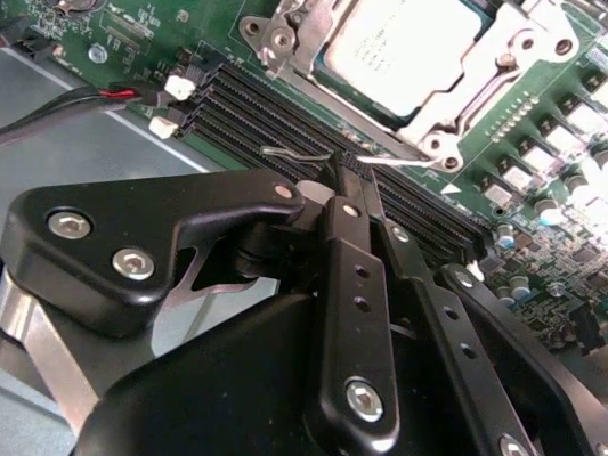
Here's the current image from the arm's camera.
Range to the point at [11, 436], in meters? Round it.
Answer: Roughly 0.11 m from the viewpoint.
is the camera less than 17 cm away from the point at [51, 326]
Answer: Yes
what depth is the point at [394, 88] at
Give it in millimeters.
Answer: About 161 mm.
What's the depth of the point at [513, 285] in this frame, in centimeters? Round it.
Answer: Approximately 21 cm.
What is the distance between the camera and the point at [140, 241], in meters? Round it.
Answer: That's 0.08 m.
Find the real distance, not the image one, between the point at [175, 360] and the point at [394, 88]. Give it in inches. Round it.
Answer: Just about 5 in.
